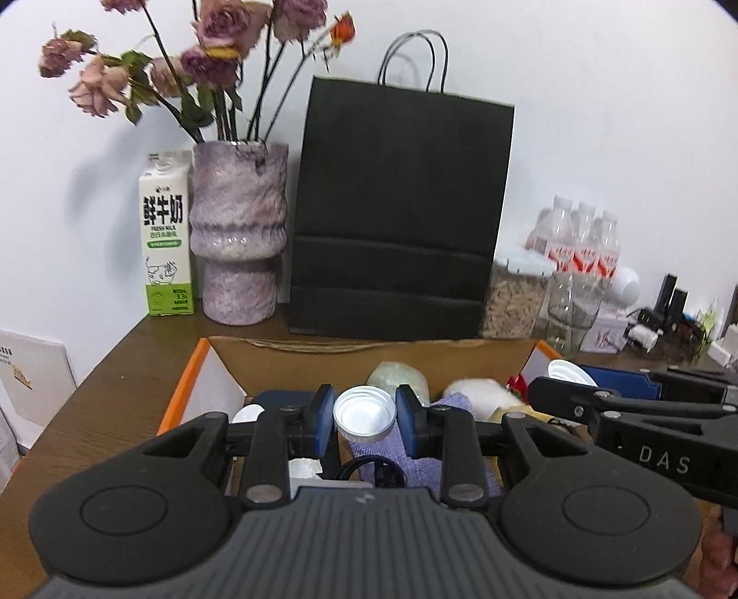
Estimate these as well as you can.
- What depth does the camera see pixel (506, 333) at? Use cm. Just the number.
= 48.6
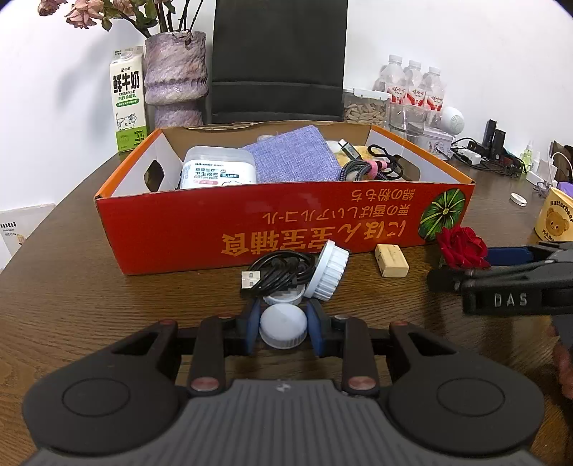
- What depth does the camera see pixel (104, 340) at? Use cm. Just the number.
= 14.1
